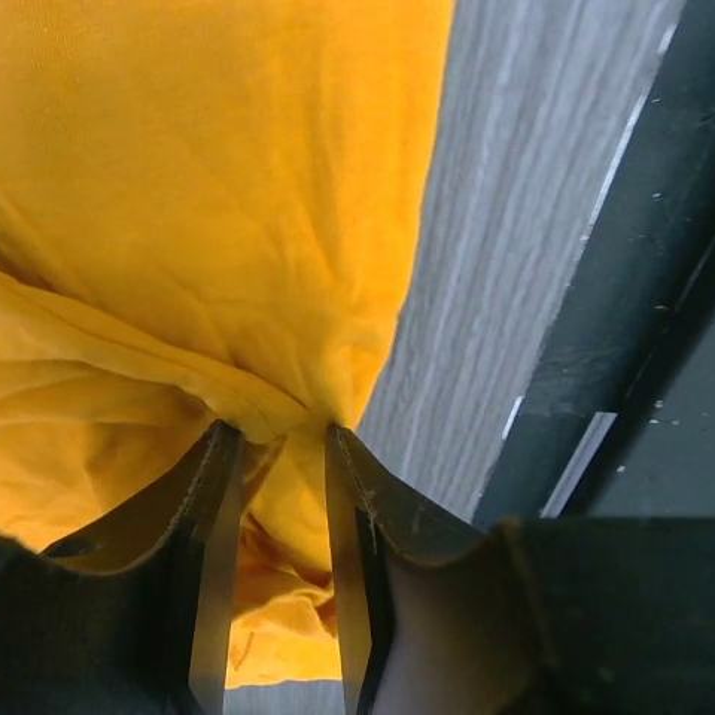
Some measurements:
the cloth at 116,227 sideways correction = 1.3 in to the left
axial distance tip to the cloth = 0.8 in
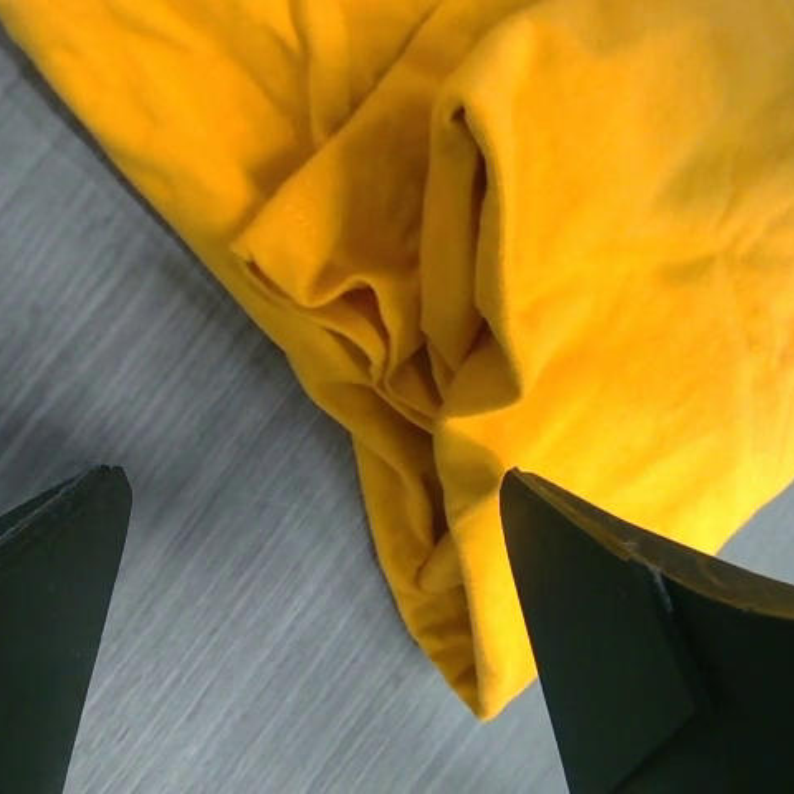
the cloth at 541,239 sideways correction = 1.8 in to the right
axial distance tip to the cloth = 0.9 in
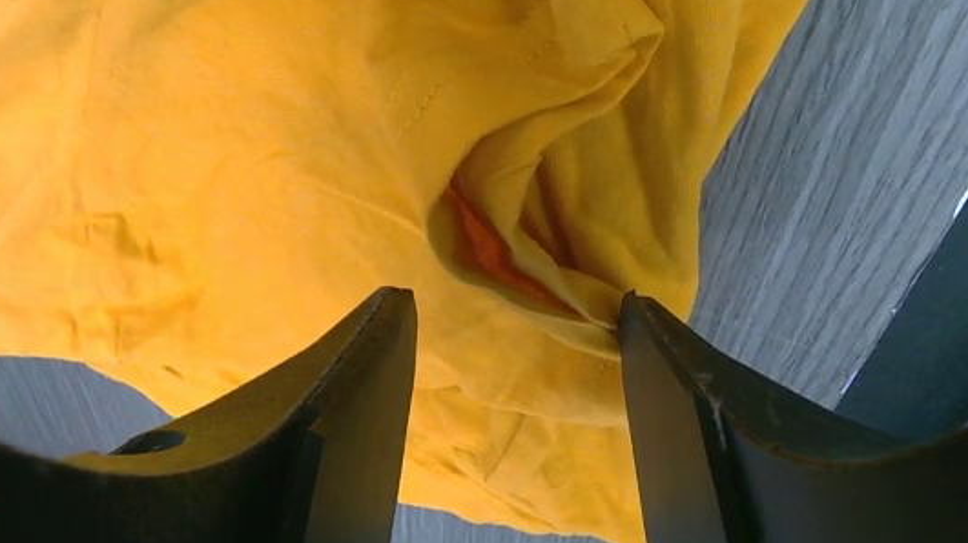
the cloth at 305,39 sideways correction = 1.7 in to the left
axial distance tip to the cloth at 305,39 = 1.7 in
